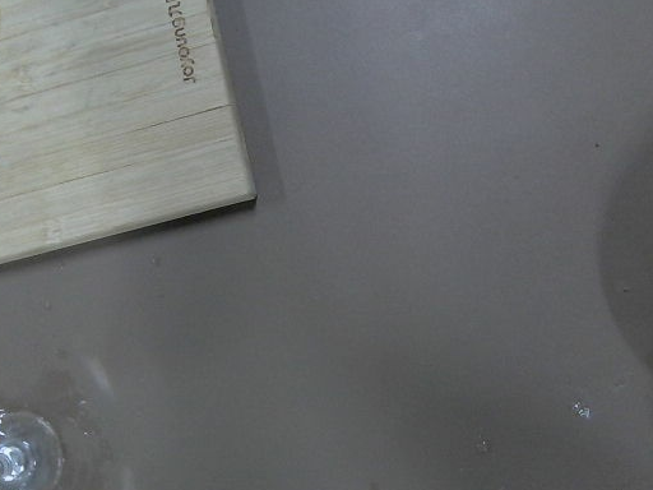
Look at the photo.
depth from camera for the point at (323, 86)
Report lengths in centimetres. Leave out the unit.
41
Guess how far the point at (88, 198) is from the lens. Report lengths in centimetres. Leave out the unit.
42
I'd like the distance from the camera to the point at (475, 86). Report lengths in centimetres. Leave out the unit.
39
